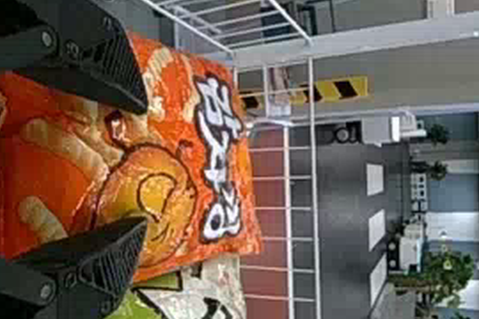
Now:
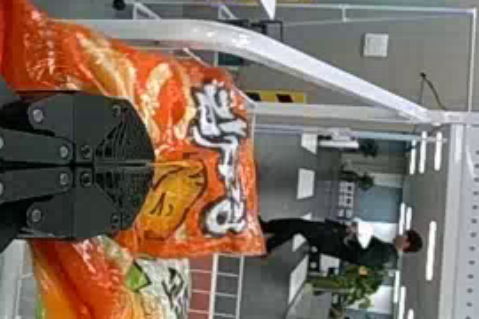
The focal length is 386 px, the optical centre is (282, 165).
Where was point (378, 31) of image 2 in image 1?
out of view
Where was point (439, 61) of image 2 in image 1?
out of view
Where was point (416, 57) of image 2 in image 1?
out of view
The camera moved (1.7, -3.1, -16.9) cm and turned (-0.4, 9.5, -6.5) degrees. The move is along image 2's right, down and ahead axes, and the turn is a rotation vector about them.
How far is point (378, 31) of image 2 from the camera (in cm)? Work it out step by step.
Same point in image 1: out of view, so can't triangulate
Depth ≈ 210.1 cm
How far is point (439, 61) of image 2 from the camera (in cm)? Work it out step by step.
Same point in image 1: out of view, so can't triangulate
Depth ≈ 201.7 cm
